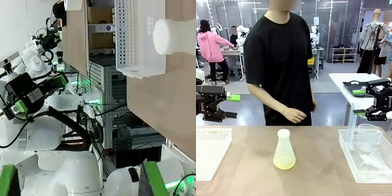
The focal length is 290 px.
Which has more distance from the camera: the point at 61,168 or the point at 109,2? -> point at 109,2
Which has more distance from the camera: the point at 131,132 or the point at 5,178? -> point at 131,132
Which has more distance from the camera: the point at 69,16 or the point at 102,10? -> point at 102,10
